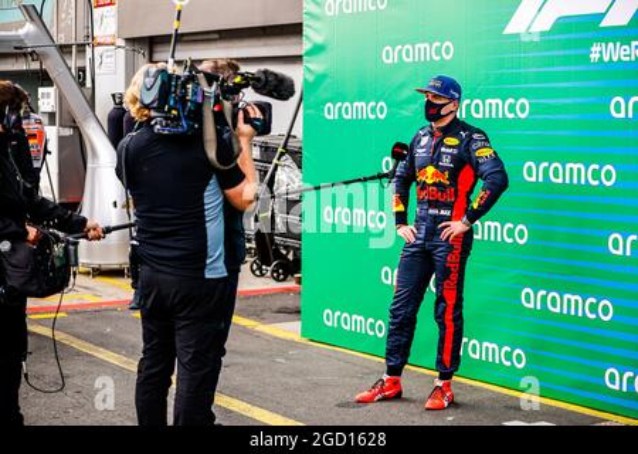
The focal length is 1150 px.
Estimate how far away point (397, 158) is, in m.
7.387
